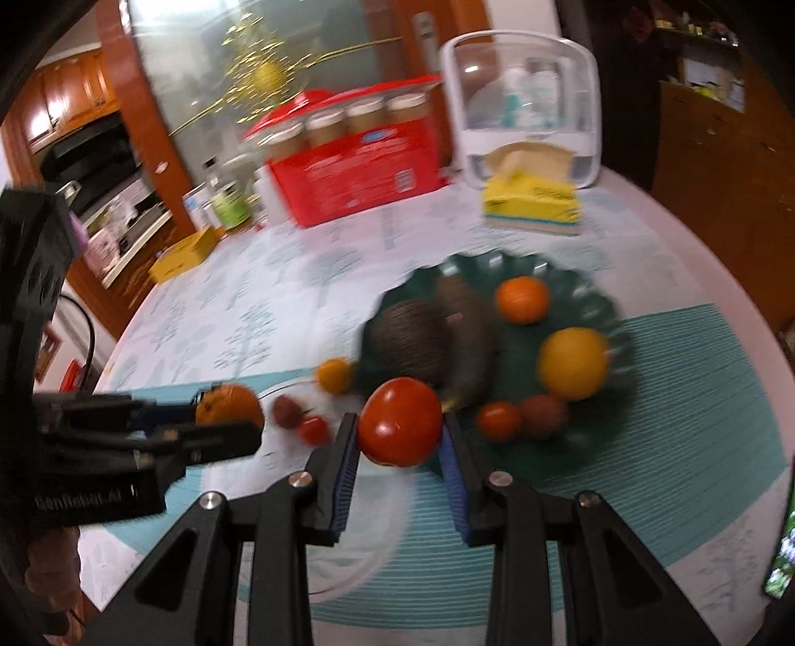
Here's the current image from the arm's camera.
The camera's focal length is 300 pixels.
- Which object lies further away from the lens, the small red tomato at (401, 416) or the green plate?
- The green plate
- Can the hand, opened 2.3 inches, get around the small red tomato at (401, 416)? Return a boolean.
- True
